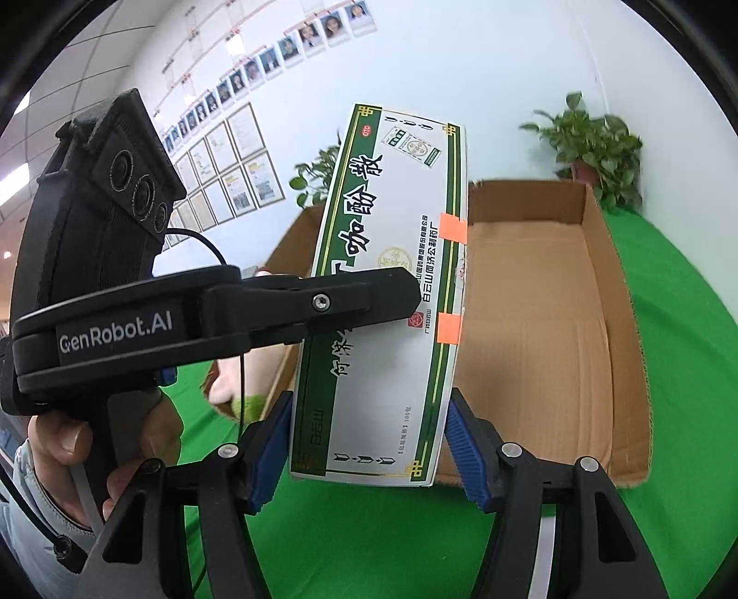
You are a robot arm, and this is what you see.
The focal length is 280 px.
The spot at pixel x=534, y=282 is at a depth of 0.273 meters.
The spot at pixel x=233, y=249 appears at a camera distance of 2.110 meters.
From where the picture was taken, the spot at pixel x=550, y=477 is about 0.062 meters away.
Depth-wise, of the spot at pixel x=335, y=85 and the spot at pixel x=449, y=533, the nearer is the spot at pixel x=449, y=533.
